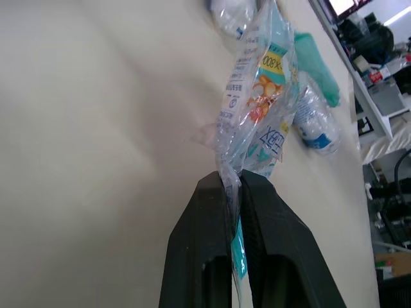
Which one is closer up, the point at [257, 295] or the point at [263, 98]? Answer: The point at [257, 295]
What's the z-distance of the point at [115, 184] from the camera (centimeters)? Answer: 8.6 cm
How far is the point at [227, 117] away from the point at [263, 98] (centimeters)? Answer: 1.6 cm
How far is the point at [115, 184] from the point at [250, 193] (centimeters)? Answer: 4.6 cm
